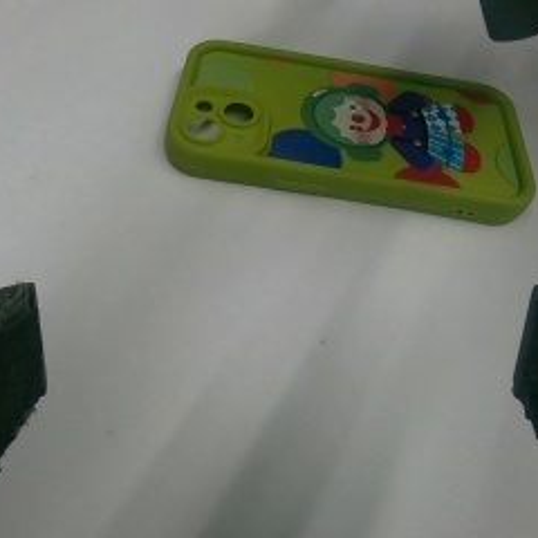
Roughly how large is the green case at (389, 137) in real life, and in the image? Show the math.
True span: about 14.9 cm
Opposite edges: (175, 103), (527, 159)
Span in the image = sqrt((527 - 175)^2 + (159 - 103)^2) = 356 px
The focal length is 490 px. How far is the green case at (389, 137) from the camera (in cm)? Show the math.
Distance = focal length * true span / span in the image = 490 * 14.9 / 356 = 20.5 cm
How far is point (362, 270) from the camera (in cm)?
18.1
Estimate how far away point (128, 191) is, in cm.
18.8
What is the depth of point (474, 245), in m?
0.193
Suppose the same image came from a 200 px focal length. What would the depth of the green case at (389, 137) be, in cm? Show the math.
Distance = focal length * true span / span in the image = 200 * 14.9 / 356 = 8.4 cm
